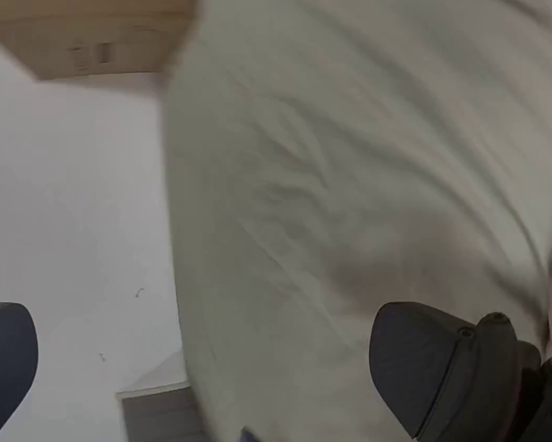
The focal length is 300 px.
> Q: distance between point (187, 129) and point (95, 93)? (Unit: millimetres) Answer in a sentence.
As the crow flies, point (187, 129) to point (95, 93) is 589 millimeters.
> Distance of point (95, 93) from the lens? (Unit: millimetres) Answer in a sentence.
The depth at point (95, 93) is 913 millimeters.
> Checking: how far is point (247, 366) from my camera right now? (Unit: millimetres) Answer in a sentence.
The distance between the lens and point (247, 366) is 567 millimeters.
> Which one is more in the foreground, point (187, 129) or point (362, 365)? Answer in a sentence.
Of the two, point (187, 129) and point (362, 365), the one nearest the camera is point (362, 365).
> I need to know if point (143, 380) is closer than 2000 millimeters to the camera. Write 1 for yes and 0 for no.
1
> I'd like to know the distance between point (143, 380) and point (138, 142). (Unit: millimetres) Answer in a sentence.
Between point (143, 380) and point (138, 142), the distance is 1193 millimeters.
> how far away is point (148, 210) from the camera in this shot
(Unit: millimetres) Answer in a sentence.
The estimated depth of point (148, 210) from the camera is 1146 millimeters.
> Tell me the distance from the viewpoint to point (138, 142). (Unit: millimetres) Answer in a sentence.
By my estimate, point (138, 142) is 1056 millimeters from the camera.
